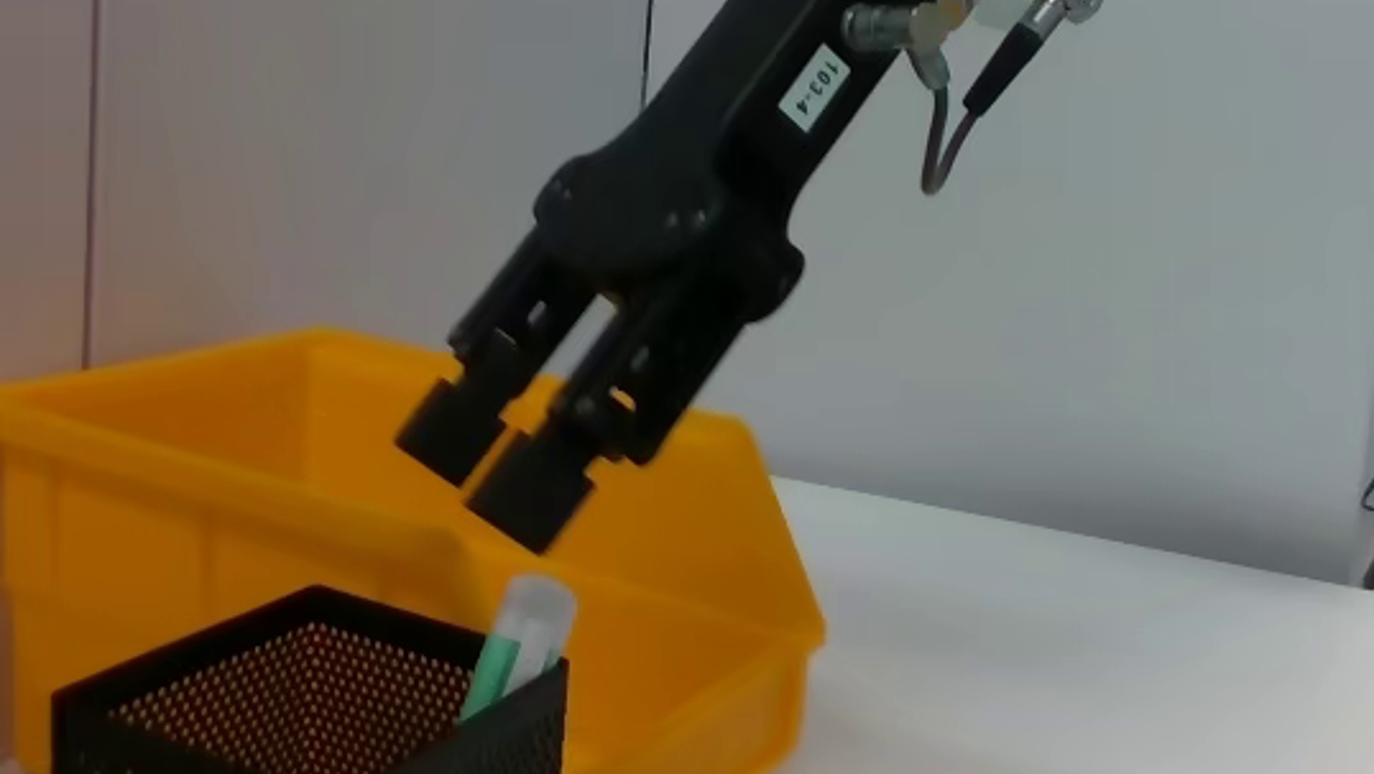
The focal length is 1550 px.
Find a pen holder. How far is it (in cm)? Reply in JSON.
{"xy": [315, 706], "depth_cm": 35.5}
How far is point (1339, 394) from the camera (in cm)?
78.2
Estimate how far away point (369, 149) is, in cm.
62.7
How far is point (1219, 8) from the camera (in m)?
0.779
